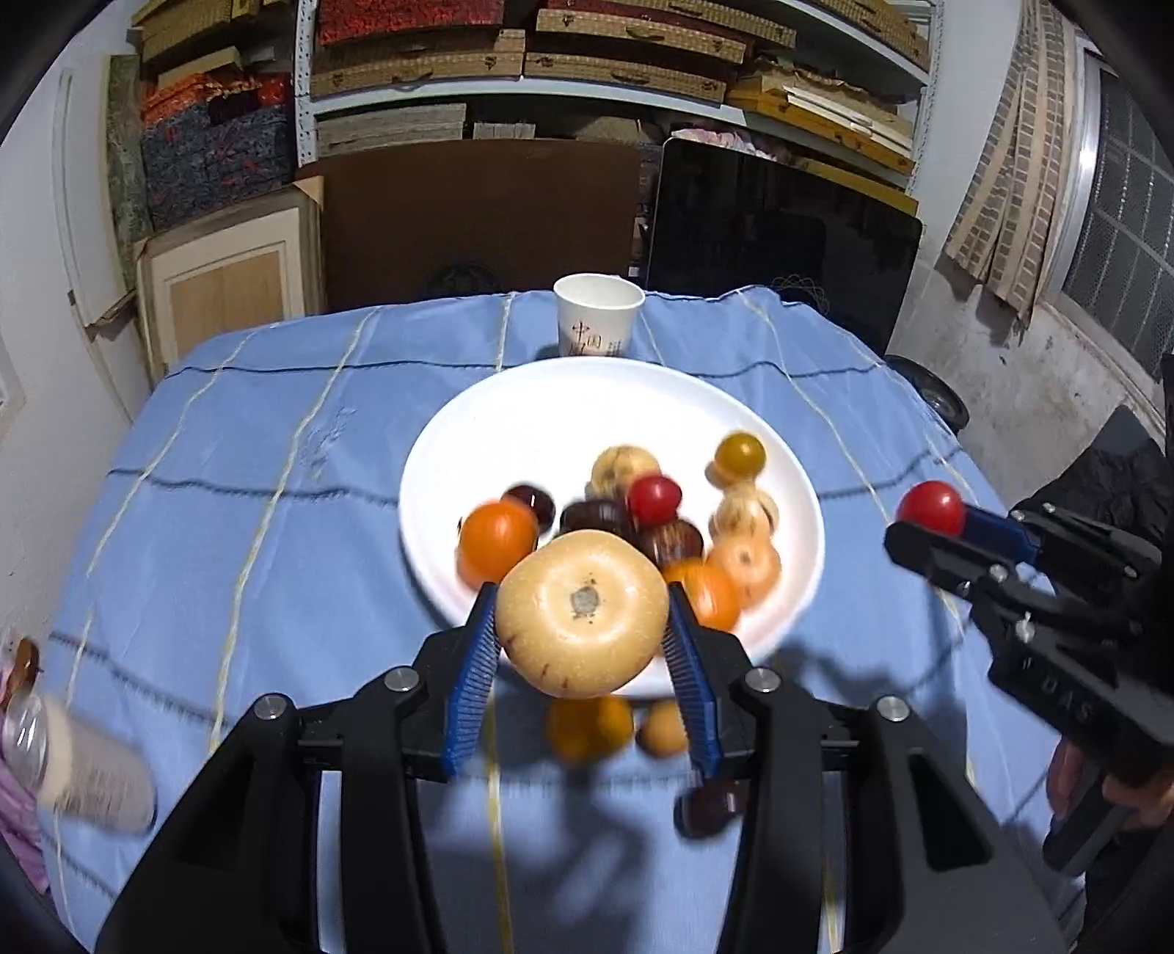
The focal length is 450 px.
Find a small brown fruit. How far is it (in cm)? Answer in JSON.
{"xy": [660, 727], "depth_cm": 17.7}
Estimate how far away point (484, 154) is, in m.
0.873
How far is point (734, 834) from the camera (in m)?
0.157
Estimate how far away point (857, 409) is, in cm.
40.4
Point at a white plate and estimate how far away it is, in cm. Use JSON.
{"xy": [558, 412], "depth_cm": 33.2}
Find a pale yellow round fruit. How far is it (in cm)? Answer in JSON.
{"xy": [583, 613], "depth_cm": 9.6}
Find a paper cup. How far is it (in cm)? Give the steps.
Location: (598, 323)
Opposite edges: (557, 314), (637, 315)
Apparent size = √((637 - 557)² + (315 - 314)²) = 80 px
Actual size ≈ 6.2 cm
Distance from the camera = focal length × actual size / apparent size = 450 × 6.2 / 80 = 34.9 cm
